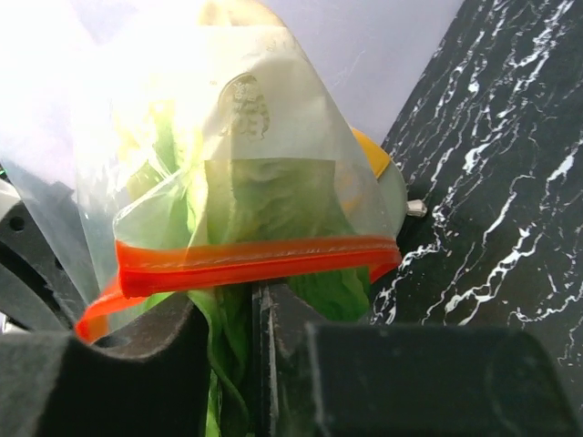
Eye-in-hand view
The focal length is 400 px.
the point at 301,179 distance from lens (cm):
14.1
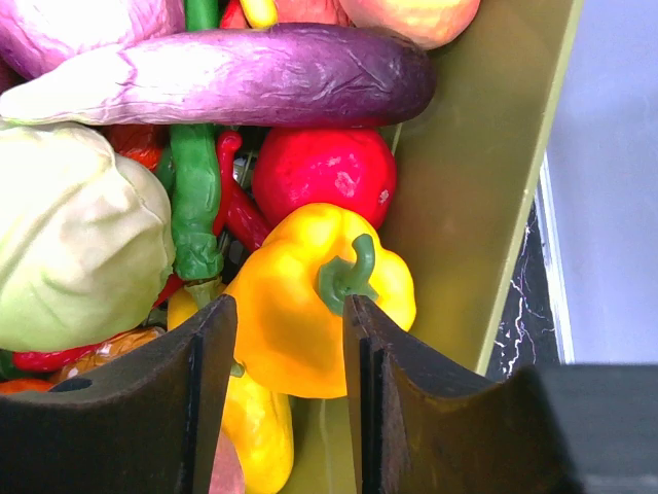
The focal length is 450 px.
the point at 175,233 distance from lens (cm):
19.8
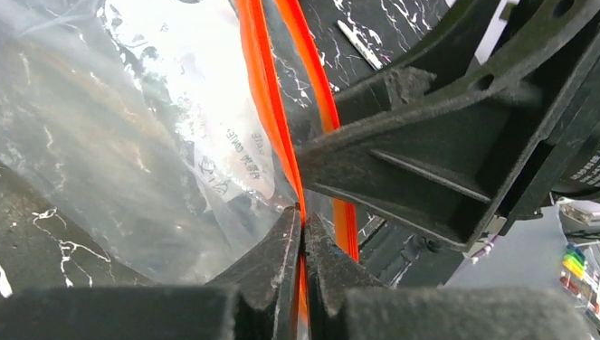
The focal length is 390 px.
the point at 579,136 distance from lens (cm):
14.0
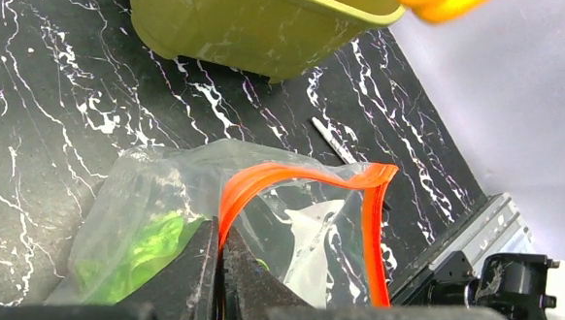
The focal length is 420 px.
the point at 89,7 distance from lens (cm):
43.2
